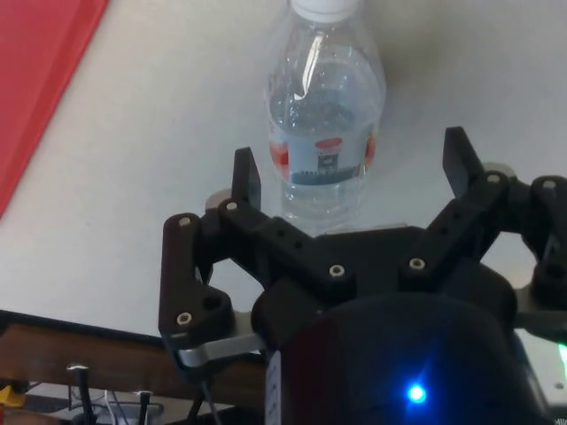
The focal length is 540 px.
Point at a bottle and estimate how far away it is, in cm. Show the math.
Position in the image: (325, 90)
Opposite edges: (269, 117), (379, 117)
Span in the image = 379 - 269 = 110 px
Actual span: about 5.6 cm
Depth = focal length * actual span / span in the image = 540 * 5.6 / 110 = 27.5 cm
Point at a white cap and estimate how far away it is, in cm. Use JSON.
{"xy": [331, 15], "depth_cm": 22.7}
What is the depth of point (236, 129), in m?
0.36
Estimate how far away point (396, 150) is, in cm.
38.6
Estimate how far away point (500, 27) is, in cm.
29.1
